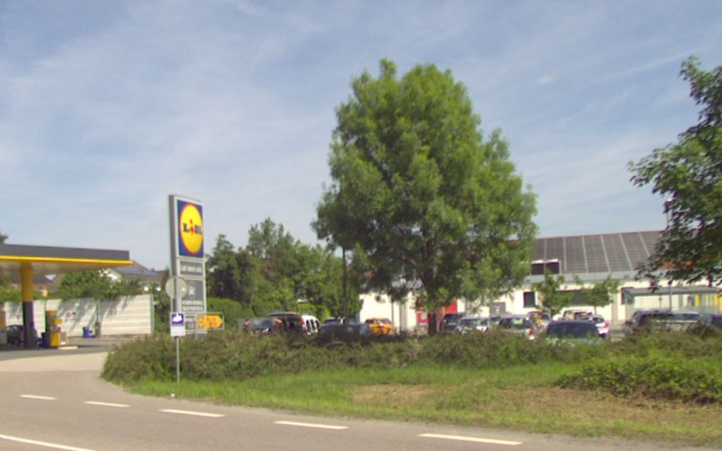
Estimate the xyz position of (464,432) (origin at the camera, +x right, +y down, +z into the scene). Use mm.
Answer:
(1490, 2908, 11730)

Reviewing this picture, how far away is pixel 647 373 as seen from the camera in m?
15.5

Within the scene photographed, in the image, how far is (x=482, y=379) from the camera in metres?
17.7

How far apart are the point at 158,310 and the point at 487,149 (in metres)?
48.9

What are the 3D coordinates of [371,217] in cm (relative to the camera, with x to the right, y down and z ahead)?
(23, -17, 2017)

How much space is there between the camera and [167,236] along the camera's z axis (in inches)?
1097

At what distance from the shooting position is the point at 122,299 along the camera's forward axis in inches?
2531

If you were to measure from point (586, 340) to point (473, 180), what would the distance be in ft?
15.4

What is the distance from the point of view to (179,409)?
15.9 metres

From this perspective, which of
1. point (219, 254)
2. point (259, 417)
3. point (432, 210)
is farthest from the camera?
point (219, 254)

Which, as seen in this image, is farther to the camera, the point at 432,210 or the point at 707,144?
the point at 707,144

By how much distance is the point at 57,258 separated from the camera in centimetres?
4658

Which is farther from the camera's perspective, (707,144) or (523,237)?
(523,237)

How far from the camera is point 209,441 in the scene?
10.8 m

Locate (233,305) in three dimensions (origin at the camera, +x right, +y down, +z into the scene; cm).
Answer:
(-1220, 738, 7683)

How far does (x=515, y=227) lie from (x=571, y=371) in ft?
16.0

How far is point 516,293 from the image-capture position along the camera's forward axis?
22131 millimetres

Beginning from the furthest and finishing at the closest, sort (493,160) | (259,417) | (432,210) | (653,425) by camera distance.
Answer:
1. (493,160)
2. (432,210)
3. (259,417)
4. (653,425)

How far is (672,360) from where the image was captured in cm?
1560

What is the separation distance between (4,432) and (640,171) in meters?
17.3

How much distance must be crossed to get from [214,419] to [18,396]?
851cm

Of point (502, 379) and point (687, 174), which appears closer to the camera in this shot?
point (502, 379)

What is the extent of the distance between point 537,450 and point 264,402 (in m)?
7.81
